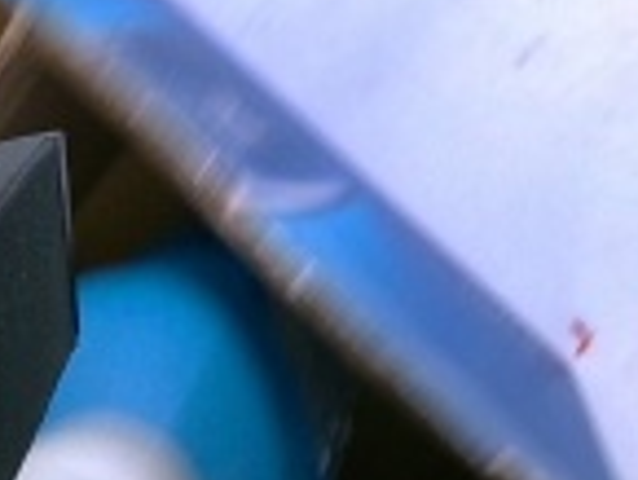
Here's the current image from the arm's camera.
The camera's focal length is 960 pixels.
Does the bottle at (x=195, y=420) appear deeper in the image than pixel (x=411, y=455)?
No.
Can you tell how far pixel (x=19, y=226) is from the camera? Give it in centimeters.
9.1
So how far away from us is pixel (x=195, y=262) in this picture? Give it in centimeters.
18.2
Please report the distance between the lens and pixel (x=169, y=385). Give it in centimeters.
15.2
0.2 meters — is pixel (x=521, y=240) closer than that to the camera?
No.
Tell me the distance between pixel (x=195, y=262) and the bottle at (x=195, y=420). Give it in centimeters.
3.8
